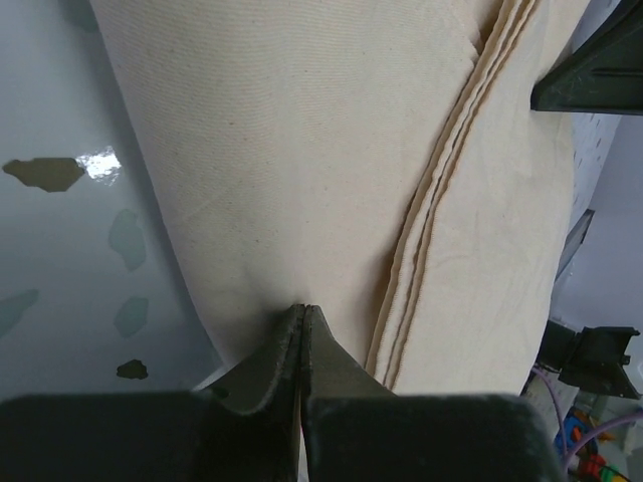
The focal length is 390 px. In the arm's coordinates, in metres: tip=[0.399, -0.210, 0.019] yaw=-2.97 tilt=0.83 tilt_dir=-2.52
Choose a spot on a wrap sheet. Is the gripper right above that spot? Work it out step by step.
Wrap sheet: at (291, 121)
Spot straight below the gripper: (300, 304)
Offset right in the picture ≈ -0.005 m
Offset up in the picture ≈ 0.070 m
Picture right, in the arm's axes = (cos(yaw), sin(yaw)) = (cos(-2.97), sin(-2.97)) = (-0.985, -0.171)
Picture up, in the arm's axes = (-sin(yaw), cos(yaw)) = (0.171, -0.985)
Move = offset right × picture right + offset up × picture up = -0.005 × (-0.985, -0.171) + 0.070 × (0.171, -0.985) = (0.017, -0.068) m
Target = tip + move = (0.399, -0.210) + (0.017, -0.068) = (0.416, -0.278) m
Length of the move = √(0.017² + (-0.068)²) = 0.070 m
Lined up (within 0.02 m)? 0.070 ≥ 0.02, so no
